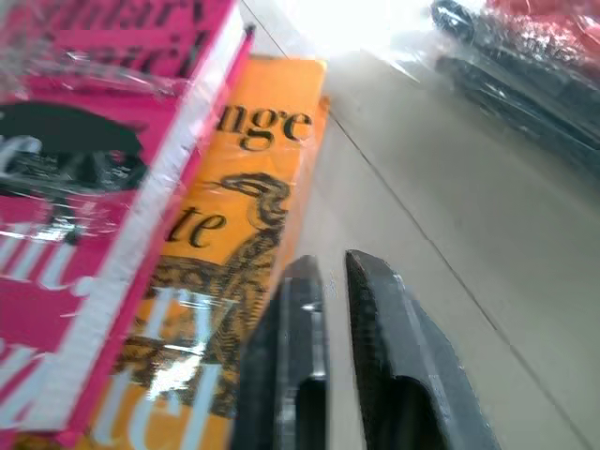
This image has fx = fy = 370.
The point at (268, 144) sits 6.6 inches from the camera.
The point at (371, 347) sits 2.6 inches from the camera.
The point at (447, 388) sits 2.3 inches from the camera.
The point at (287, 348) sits 2.4 inches from the camera.
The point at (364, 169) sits 7.5 inches from the camera.
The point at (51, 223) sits 4.8 inches from the camera.
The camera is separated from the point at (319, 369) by 2.4 inches.
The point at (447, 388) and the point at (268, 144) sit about 5.2 inches from each other.
